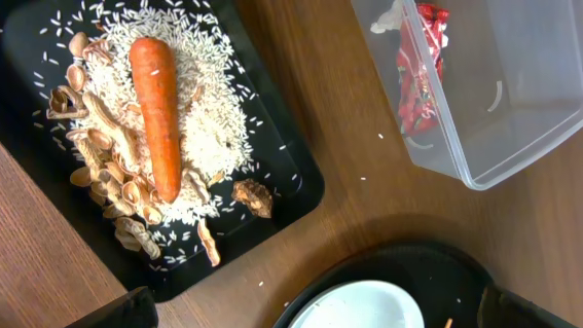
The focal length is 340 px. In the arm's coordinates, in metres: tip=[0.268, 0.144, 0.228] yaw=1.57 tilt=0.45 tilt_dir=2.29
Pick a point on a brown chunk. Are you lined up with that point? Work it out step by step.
Brown chunk: pixel (252, 195)
Where the gripper would land: (233, 182)
Offset right in the image ≈ 0.016 m
Offset up in the image ≈ -0.011 m
Image right, in the arm's axes = (cos(yaw), sin(yaw)) = (cos(1.57), sin(1.57)) = (0.001, 1.000)
Image up, in the arm's axes = (-sin(yaw), cos(yaw)) = (-1.000, 0.001)
Move = offset right * image right + offset up * image up = 0.016 * (0.001, 1.000) + (-0.011) * (-1.000, 0.001) = (0.011, 0.016) m
Target = tip + move = (0.268, 0.144) + (0.011, 0.016) = (0.279, 0.160) m
Length of the move = sqrt(0.011^2 + 0.016^2) = 0.019 m
Lined up (within 0.02 m)? 0.019 < 0.02, so yes
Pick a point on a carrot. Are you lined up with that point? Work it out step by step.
Carrot: pixel (158, 108)
Where the gripper would land: (233, 182)
Offset right in the image ≈ -0.057 m
Offset up in the image ≈ 0.064 m
Image right, in the arm's axes = (cos(yaw), sin(yaw)) = (cos(1.57), sin(1.57)) = (0.001, 1.000)
Image up, in the arm's axes = (-sin(yaw), cos(yaw)) = (-1.000, 0.001)
Move = offset right * image right + offset up * image up = -0.057 * (0.001, 1.000) + 0.064 * (-1.000, 0.001) = (-0.064, -0.057) m
Target = tip + move = (0.268, 0.144) + (-0.064, -0.057) = (0.204, 0.087) m
Length of the move = sqrt((-0.064)^2 + (-0.057)^2) = 0.086 m
Lined up (within 0.02 m)? 0.086 >= 0.02, so no
